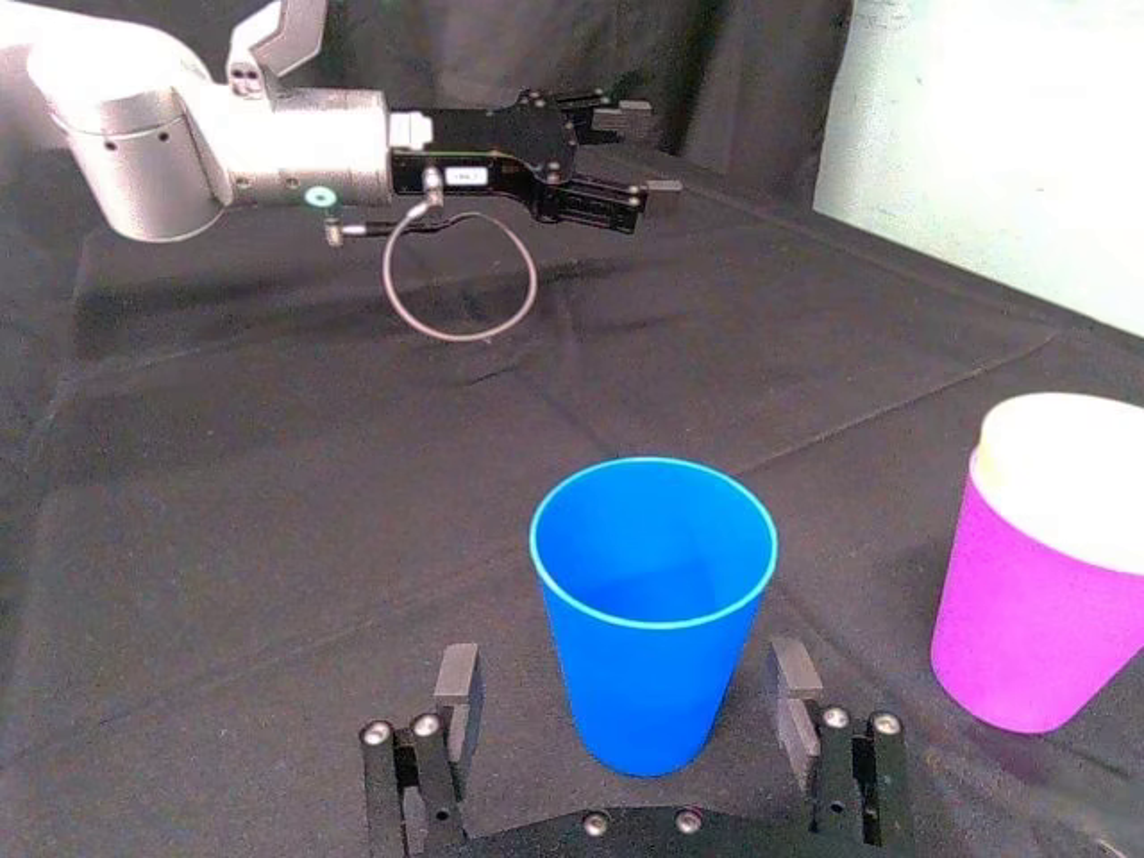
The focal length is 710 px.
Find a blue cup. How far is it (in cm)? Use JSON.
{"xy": [653, 549], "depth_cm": 22.3}
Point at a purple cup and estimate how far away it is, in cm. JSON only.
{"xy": [1039, 624], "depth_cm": 19.0}
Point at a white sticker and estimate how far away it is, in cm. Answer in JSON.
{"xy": [471, 177], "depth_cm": 36.1}
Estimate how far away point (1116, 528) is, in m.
0.168
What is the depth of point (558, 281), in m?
0.520
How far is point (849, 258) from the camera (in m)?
0.544
